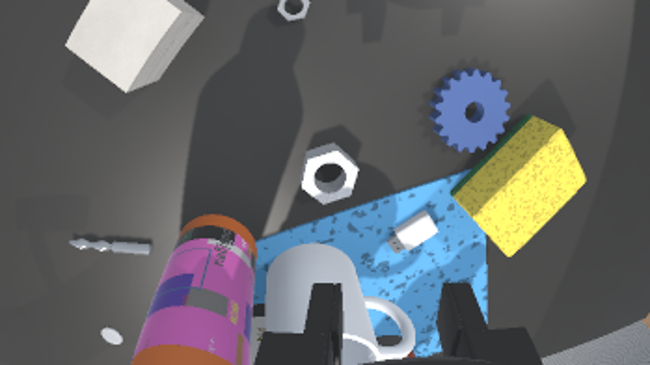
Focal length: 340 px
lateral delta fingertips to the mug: Left: 1.2 inches.
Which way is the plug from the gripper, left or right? Right.
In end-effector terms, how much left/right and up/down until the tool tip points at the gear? Right: 2.0 inches, up: 1.9 inches.
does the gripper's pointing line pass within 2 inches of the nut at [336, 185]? Yes.
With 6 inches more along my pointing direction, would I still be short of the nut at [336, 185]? No.
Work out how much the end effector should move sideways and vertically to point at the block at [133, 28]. Left: 4.6 inches, up: 4.2 inches.
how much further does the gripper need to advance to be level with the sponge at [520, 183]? ~4.2 inches.
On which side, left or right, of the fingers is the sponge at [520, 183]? Right.
